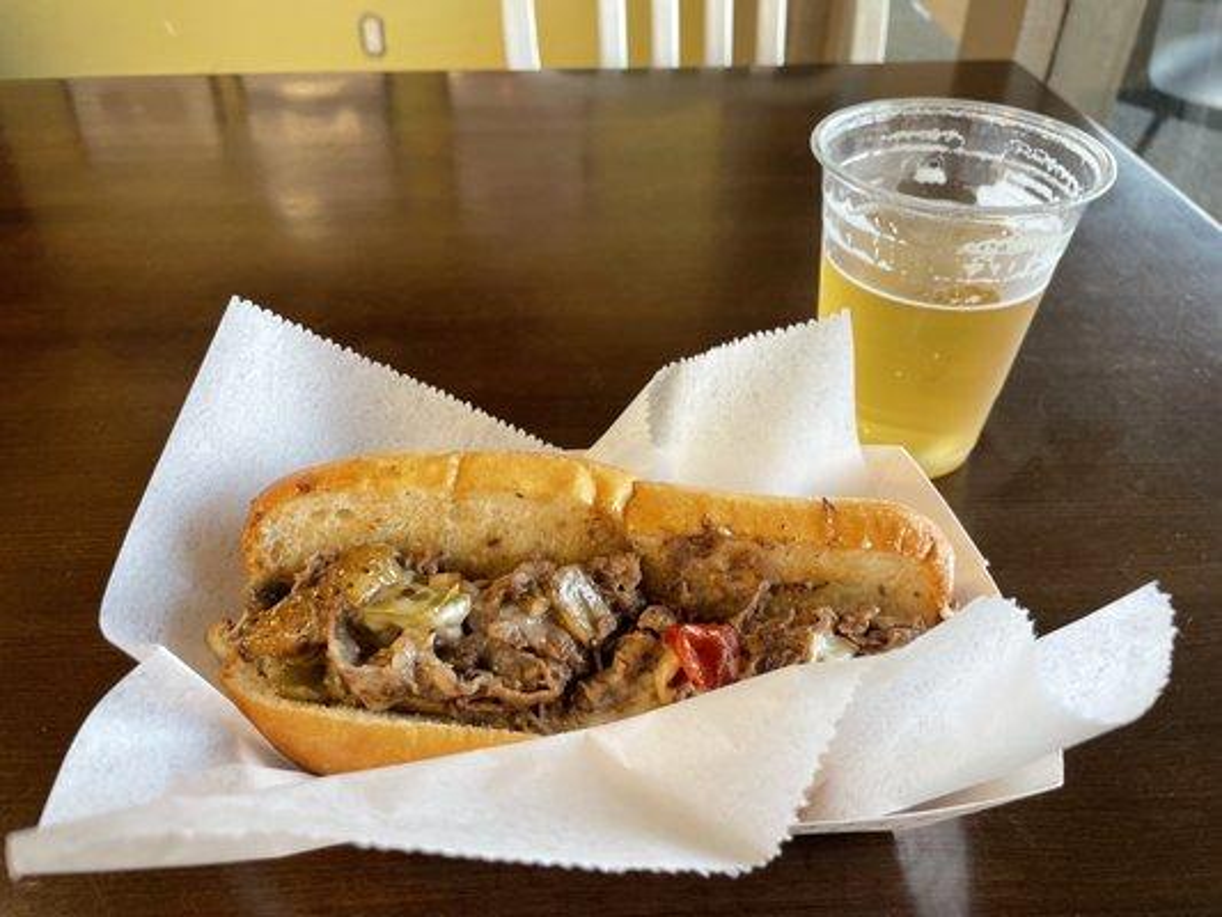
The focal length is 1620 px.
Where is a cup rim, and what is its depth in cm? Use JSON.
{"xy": [968, 108], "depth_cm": 54.3}
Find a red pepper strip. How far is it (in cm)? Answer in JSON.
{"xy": [705, 652], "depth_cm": 44.6}
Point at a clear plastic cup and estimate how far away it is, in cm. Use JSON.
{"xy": [945, 255], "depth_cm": 48.4}
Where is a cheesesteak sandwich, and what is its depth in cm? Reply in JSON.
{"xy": [539, 597], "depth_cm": 45.9}
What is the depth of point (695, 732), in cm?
40.8
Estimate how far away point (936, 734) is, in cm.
40.7
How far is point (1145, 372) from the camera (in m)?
0.597
